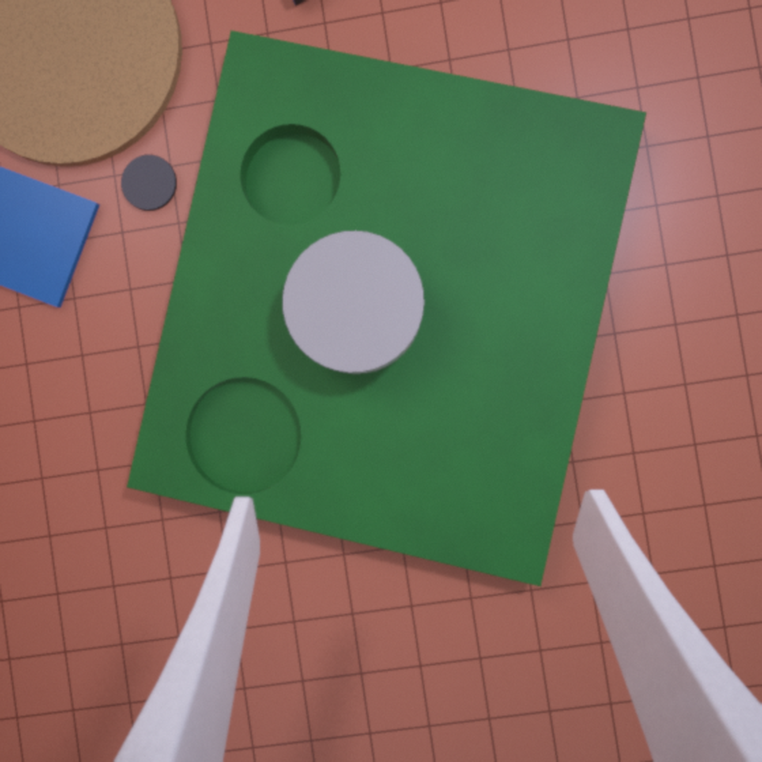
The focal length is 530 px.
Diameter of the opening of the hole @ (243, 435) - 4.9 centimeters
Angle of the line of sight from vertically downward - 3 deg
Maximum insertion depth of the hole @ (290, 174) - 0.8 centimeters
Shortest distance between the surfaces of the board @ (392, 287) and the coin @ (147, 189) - 1.4 centimeters
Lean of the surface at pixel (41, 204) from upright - 90 deg
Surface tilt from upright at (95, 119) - 90 deg
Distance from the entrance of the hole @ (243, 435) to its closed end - 0.5 centimeters
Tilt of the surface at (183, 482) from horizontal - 0 deg
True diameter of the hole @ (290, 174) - 4.3 centimeters
